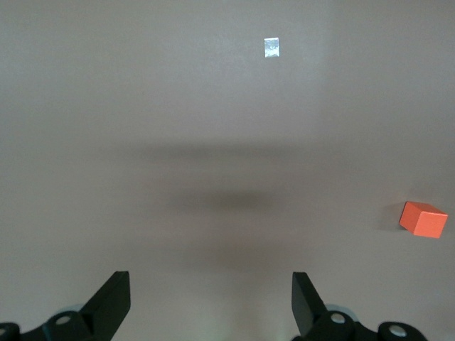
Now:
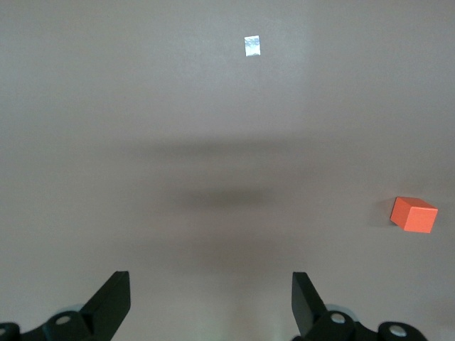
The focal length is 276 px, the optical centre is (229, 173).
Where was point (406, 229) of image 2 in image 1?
[415, 233]
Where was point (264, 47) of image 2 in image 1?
[283, 49]
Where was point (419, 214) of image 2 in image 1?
[429, 219]
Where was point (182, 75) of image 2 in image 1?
[201, 73]
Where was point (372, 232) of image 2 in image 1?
[381, 236]
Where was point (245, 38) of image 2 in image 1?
[265, 40]
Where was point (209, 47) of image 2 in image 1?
[229, 47]
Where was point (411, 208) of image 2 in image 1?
[421, 213]
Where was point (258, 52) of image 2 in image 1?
[277, 54]
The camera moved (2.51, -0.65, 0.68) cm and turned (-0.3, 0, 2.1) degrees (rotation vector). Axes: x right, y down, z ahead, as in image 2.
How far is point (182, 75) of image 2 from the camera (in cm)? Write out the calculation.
In image 1: (201, 73)
Lens distortion: small
Without the rotation = (201, 73) rotated by (0.3, 0, -2.1) degrees = (197, 72)
Disparity in x = 197 − 182 = 15 px
Pixels from centre = 197 − 229 = -32 px
Depth = (focal length × move right − pixels from centre × move ahead) ÷ disparity = (276 × 2.51 − (-32) × 0.68) ÷ 15 = (692.76 − (-21.76)) ÷ 15 = 714.52 ÷ 15 = 47.6 cm
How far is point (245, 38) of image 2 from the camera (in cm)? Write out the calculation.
In image 1: (265, 40)
Lens distortion: small
Without the rotation = (265, 40) rotated by (0.3, 0, -2.1) degrees = (260, 37)
Disparity in x = 260 − 245 = 15 px
Pixels from centre = 260 − 229 = 31 px
Depth = (focal length × move right − pixels from centre × move ahead) ÷ disparity = (276 × 2.51 − 31 × 0.68) ÷ 15 = (692.76 − 21.08) ÷ 15 = 671.68 ÷ 15 = 44.8 cm
